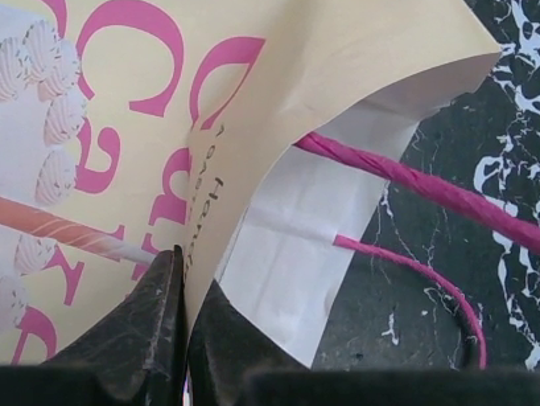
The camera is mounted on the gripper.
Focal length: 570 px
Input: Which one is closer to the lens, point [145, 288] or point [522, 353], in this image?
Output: point [145, 288]
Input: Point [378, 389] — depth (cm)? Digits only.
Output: 3.5
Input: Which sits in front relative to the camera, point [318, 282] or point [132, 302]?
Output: point [132, 302]
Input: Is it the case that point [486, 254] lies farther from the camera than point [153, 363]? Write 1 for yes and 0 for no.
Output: 1
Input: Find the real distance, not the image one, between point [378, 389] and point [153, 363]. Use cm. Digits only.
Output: 5.1
